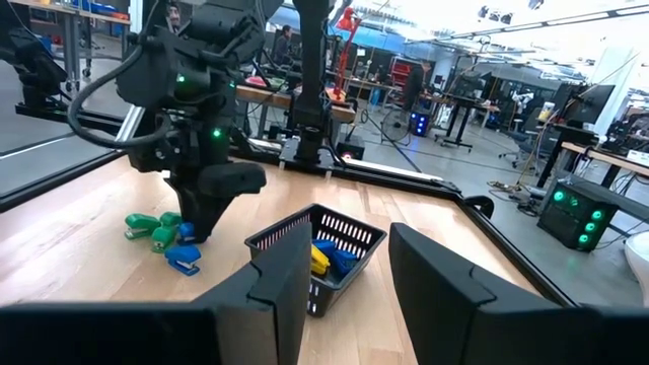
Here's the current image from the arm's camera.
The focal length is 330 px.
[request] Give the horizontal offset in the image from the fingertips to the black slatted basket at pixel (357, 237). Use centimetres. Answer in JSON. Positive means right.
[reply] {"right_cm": 3.5}
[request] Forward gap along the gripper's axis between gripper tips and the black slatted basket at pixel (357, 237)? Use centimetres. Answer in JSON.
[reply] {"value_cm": 28.8}
